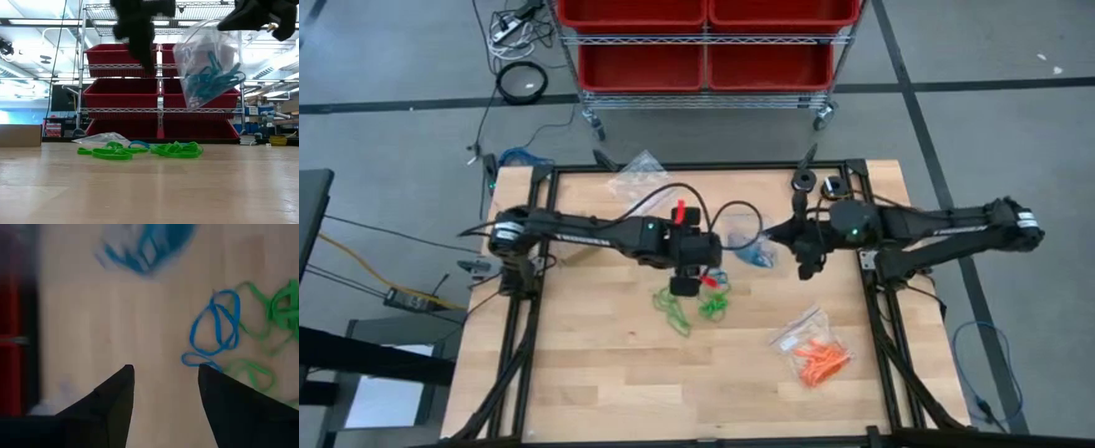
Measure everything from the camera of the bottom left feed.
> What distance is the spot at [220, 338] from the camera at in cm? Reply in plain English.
24.8 cm or so.
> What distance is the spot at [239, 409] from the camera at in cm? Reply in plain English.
6.7 cm or so.
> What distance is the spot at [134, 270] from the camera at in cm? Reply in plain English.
30.3 cm or so.
